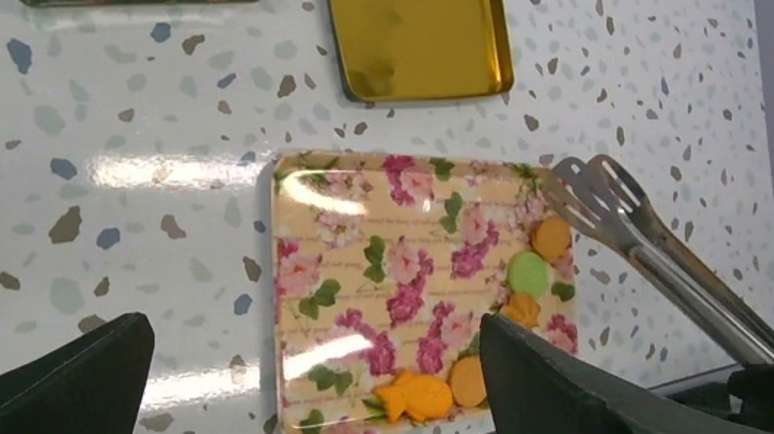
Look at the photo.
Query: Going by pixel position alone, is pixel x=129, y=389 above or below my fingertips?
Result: In the picture, pixel x=129, y=389 is below the fingertips.
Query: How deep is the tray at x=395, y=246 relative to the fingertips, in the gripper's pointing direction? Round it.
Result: The tray at x=395, y=246 is 21 cm ahead.
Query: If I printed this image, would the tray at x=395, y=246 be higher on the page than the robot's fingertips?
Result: Yes.
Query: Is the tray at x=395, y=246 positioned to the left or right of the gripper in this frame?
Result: Hmm, right.
